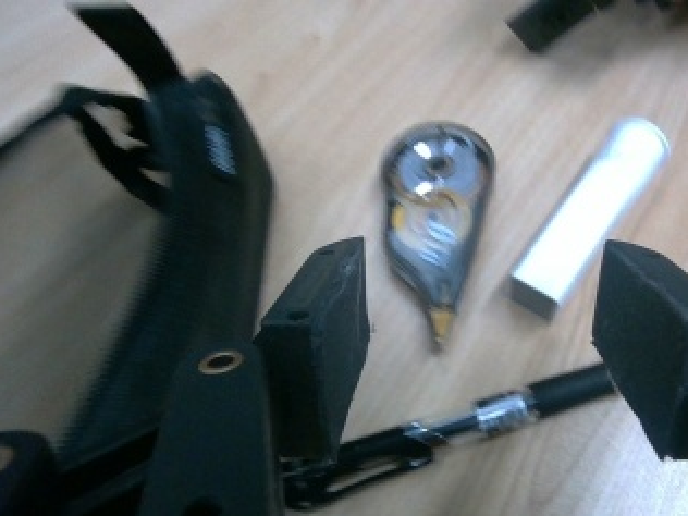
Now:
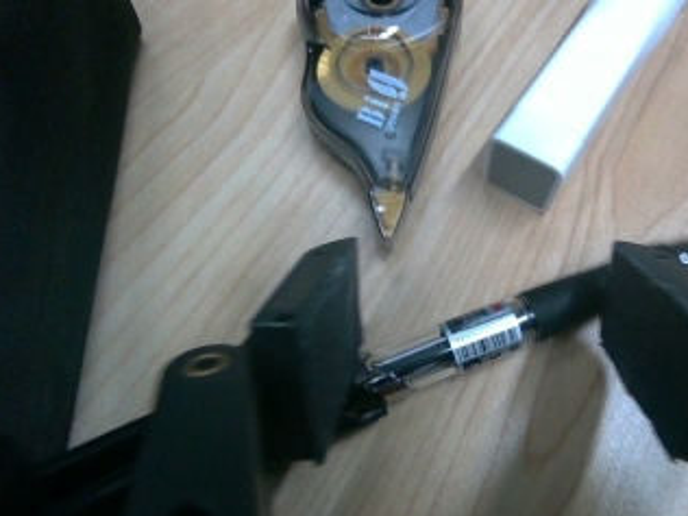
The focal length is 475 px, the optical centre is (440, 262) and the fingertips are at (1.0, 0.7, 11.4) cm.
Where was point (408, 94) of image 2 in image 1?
[454, 239]
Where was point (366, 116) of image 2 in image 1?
[425, 255]
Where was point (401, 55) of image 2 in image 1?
[451, 210]
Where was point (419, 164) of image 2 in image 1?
[461, 286]
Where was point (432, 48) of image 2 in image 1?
[473, 203]
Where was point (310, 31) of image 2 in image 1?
[388, 192]
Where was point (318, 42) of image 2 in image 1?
[394, 200]
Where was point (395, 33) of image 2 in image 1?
[446, 193]
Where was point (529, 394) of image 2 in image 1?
[534, 455]
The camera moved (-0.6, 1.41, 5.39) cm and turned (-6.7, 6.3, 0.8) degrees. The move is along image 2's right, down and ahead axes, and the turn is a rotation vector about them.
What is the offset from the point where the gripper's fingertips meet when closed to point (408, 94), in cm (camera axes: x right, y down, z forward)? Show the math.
Same point in image 1: (454, 239)
Lens distortion: small
Corrected for the turn = (454, 239) rotated by (6.7, -6.3, -0.8) degrees = (401, 183)
Shift in y = 183 - 94 = 89 px
Pixels from centre = 183 - 262 = -79 px
Depth = (focal length * move down - pixels from centre * move ahead) / shift = (475 * 1.41 - (-79) * 5.39) / 89 = (669.75 - (-425.81)) / 89 = 1095.56 / 89 = 12.3 cm
Right of the camera = (x - centre x) * depth / focal length = (408 - 440) * 12.3 / 475 = -0.8 cm
Down from the camera = (y - centre y) * depth / focal length = (94 - 262) * 12.3 / 475 = -4.4 cm
From the fingertips = (right, down, depth) - fingertips = (-0.8, -4.4, 12.3) - (1.0, 0.7, 11.4) = (-1.8, -5.1, 0.9) cm
Is that point where the fingertips would close? no
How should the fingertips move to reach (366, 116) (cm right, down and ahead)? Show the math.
Same point in image 1: (425, 255)
Lens distortion: small
Corrected for the turn = (425, 255) rotated by (6.7, -6.3, -0.8) degrees = (371, 199)
Shift in y = 199 - 116 = 83 px
Pixels from centre = 199 - 262 = -63 px
Depth = (focal length * move down - pixels from centre * move ahead) / shift = (475 * 1.41 - (-63) * 5.39) / 83 = (669.75 - (-339.57)) / 83 = 1009.32 / 83 = 12.2 cm
Right of the camera = (x - centre x) * depth / focal length = (366 - 440) * 12.2 / 475 = -1.9 cm
Down from the camera = (y - centre y) * depth / focal length = (116 - 262) * 12.2 / 475 = -3.7 cm
From the fingertips = (right, down, depth) - fingertips = (-1.9, -3.7, 12.2) - (1.0, 0.7, 11.4) = (-2.9, -4.4, 0.8) cm
Is that point where the fingertips would close? no
